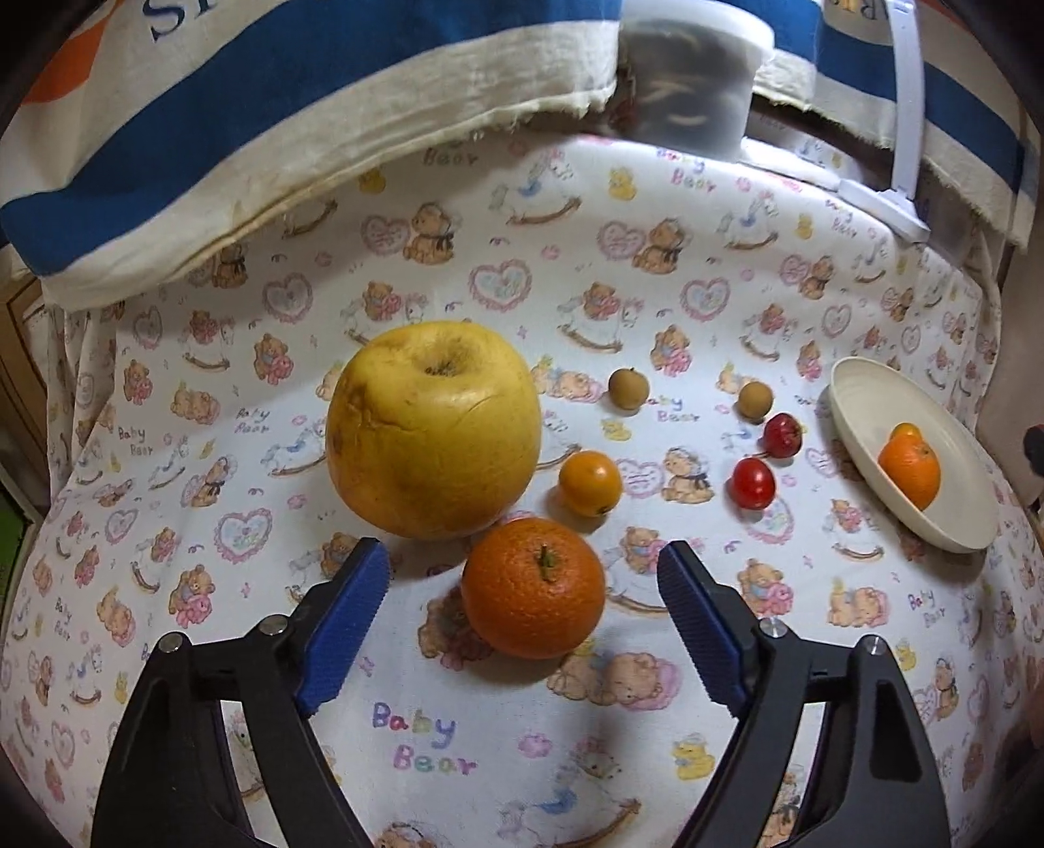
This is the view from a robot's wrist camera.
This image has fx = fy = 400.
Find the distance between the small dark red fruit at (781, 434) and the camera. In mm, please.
~195mm
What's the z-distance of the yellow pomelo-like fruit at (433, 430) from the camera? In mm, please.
~124mm
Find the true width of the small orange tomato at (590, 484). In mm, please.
~29mm
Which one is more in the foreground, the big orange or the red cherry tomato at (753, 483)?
the big orange
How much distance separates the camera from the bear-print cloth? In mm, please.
~104mm
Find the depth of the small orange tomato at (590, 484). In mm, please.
~165mm
